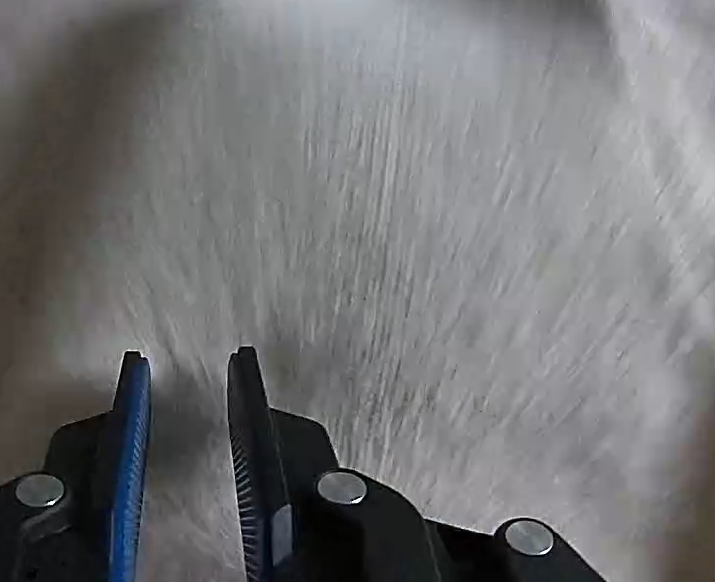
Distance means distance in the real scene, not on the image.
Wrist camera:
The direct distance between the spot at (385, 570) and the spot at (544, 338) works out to 12 cm.
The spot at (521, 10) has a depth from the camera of 23 cm.
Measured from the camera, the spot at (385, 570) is 7 cm away.
